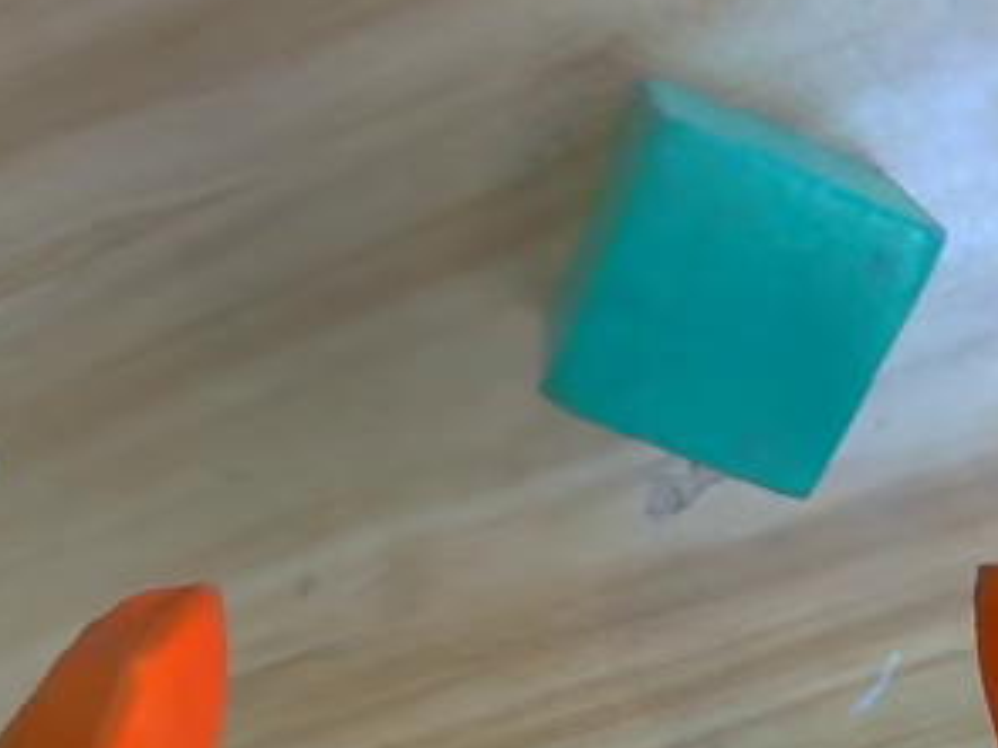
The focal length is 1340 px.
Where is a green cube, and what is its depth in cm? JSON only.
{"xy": [752, 269], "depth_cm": 16.8}
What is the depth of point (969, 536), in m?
0.227
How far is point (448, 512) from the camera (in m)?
0.231
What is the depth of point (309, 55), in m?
0.199
